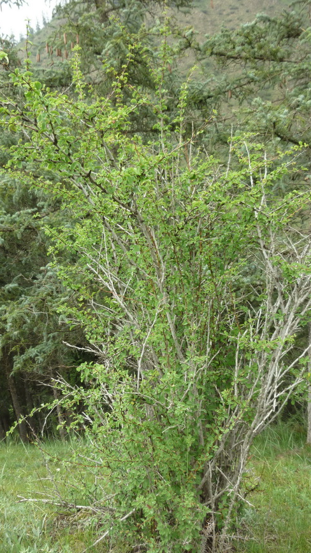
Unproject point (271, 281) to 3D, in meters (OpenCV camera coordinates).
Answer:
(0.83, 0.04, 3.15)

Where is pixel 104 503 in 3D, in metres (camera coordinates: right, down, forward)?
(-0.38, 1.71, 3.28)

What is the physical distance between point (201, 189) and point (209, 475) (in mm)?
2014

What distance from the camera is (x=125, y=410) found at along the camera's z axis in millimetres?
3293

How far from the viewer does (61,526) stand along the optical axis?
11.6ft

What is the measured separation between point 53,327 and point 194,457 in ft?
17.1

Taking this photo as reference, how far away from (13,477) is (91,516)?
247 centimetres

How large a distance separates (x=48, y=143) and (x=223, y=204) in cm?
125

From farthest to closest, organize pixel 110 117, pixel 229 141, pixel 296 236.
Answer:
pixel 296 236, pixel 229 141, pixel 110 117

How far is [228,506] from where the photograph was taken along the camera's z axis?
122 inches

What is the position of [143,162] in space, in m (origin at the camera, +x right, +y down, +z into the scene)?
(-0.07, -0.68, 2.61)

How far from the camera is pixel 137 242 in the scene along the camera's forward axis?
3006 millimetres

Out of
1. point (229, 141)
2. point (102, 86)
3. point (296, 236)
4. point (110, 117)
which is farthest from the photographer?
point (102, 86)

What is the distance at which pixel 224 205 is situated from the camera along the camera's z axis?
10.0 feet

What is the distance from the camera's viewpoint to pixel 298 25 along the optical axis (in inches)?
271

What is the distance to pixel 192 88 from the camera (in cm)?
717

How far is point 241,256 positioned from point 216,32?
153 inches

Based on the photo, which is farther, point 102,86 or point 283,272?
point 102,86

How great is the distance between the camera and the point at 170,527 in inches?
113

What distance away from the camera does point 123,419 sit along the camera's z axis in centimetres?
291

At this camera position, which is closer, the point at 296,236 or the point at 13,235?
the point at 296,236

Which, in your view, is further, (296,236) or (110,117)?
(296,236)

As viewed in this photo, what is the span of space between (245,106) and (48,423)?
426 inches
